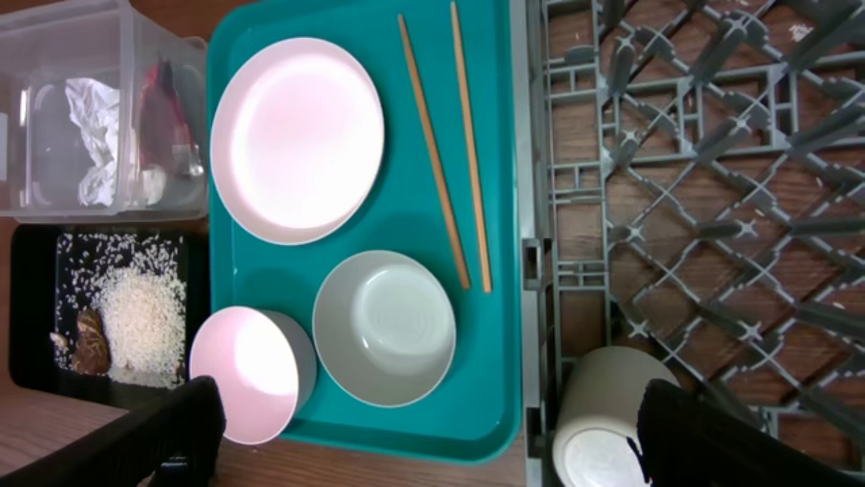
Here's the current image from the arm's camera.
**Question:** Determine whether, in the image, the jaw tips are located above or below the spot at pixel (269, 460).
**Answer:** above

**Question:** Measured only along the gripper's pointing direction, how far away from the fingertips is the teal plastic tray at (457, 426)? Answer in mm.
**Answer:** about 194 millimetres

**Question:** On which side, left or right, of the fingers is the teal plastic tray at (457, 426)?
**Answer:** right

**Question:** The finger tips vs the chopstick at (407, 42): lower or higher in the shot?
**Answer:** lower

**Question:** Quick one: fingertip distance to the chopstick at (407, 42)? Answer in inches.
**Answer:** about 13.5 inches

